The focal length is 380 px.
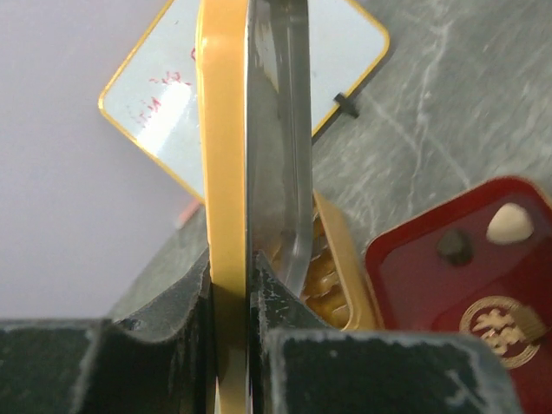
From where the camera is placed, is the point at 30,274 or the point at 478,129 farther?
the point at 30,274

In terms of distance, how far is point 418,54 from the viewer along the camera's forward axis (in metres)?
0.510

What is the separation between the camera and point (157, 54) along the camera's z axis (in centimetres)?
53.0

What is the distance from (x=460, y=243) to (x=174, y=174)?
39.4 cm

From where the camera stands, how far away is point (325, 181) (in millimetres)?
515

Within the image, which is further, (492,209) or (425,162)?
(425,162)

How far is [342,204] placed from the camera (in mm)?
477

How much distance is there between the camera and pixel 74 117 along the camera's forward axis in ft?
1.815

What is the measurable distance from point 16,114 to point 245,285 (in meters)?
0.579

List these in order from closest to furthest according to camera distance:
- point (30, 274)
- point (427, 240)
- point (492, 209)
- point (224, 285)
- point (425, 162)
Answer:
point (224, 285)
point (492, 209)
point (427, 240)
point (425, 162)
point (30, 274)

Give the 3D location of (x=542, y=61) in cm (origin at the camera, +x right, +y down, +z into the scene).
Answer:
(27.0, -14.8, 39.3)

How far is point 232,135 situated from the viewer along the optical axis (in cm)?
8.3

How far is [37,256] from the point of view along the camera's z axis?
63.7 cm

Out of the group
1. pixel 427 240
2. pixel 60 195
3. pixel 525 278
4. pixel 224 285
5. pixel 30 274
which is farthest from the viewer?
pixel 30 274

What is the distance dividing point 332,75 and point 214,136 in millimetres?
482

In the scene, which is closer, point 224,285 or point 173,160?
point 224,285

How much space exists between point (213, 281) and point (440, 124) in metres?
0.411

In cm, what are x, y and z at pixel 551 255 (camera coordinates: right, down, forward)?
(22.0, 3.9, 31.0)

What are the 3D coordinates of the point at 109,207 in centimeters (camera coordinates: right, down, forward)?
(-29.5, 0.0, 64.7)

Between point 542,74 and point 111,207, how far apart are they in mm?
630

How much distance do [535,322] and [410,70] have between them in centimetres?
34.7

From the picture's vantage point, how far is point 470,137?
40.5 centimetres

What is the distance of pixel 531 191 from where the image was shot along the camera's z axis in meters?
0.329
